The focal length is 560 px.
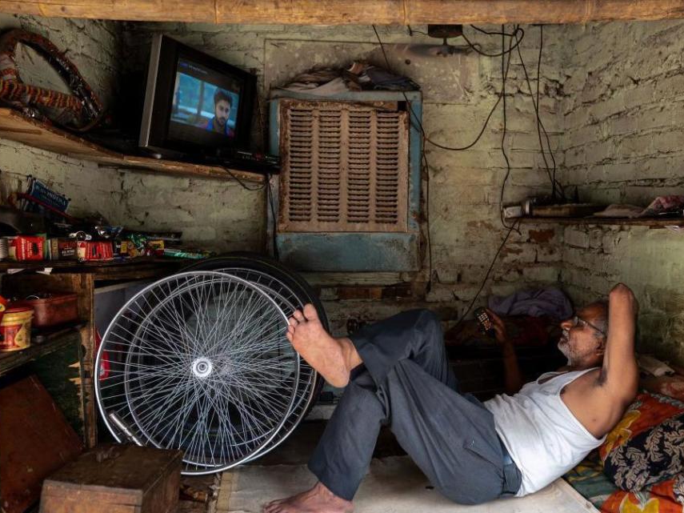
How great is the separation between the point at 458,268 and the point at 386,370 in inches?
65.4

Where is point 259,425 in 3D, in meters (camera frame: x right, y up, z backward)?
(-0.41, -0.84, -2.76)

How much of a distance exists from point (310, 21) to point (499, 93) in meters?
2.01

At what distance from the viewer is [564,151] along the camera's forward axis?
3695 mm

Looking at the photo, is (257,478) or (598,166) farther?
(598,166)

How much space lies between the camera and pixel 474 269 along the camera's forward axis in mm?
3707

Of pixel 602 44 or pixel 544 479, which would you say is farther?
pixel 602 44

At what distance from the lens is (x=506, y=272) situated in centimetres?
373

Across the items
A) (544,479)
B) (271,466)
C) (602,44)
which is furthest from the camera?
(602,44)

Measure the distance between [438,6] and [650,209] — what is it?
51.7 inches

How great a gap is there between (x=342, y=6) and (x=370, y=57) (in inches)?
65.4

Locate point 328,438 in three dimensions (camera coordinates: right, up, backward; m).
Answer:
(-0.06, -0.74, -2.25)

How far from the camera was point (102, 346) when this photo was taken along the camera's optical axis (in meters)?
2.35

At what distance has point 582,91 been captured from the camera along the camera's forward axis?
350cm

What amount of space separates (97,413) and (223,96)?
182cm

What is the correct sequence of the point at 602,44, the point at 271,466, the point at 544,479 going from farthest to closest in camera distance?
the point at 602,44, the point at 271,466, the point at 544,479

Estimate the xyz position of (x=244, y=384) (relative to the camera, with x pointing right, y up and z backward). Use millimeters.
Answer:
(-456, -598, -2587)

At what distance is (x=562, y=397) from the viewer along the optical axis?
2.30 metres

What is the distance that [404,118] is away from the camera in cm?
350

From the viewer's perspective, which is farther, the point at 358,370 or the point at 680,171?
the point at 680,171

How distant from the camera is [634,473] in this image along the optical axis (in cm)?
208

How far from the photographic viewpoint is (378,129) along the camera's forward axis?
349 centimetres

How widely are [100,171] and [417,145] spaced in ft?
6.36
